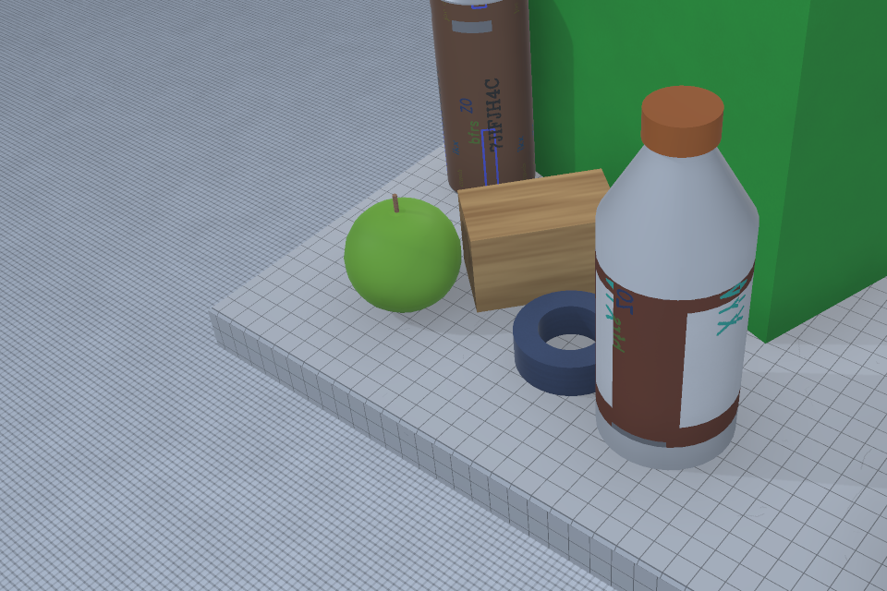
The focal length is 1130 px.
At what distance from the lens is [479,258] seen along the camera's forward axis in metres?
0.58

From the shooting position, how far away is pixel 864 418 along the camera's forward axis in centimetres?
51.9

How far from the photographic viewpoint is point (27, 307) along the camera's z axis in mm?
1747

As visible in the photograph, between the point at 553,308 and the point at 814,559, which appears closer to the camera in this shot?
the point at 814,559

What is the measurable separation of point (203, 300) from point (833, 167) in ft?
4.35

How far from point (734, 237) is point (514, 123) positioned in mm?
229

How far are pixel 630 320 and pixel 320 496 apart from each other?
1.00 meters

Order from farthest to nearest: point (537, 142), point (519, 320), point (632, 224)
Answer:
point (537, 142)
point (519, 320)
point (632, 224)

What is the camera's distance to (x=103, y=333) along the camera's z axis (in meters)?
1.68

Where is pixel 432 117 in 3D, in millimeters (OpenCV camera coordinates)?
(-19, -324, 2066)

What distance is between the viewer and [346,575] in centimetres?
131.3

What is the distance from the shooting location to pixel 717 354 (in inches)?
18.30

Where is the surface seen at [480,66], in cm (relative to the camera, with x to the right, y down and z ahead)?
(2.0, -12.3, 60.9)

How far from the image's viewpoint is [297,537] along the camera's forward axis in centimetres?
136.1

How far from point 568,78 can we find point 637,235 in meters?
0.21

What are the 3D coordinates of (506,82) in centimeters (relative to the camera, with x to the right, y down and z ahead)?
(3.5, -11.6, 61.9)

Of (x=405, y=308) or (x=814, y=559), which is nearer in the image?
(x=814, y=559)

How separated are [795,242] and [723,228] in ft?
0.37

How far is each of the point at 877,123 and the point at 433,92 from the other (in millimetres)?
1663

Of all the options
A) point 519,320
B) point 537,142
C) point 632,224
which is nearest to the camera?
point 632,224

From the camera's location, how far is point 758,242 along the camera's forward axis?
534mm

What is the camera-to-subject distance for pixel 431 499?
4.556 ft
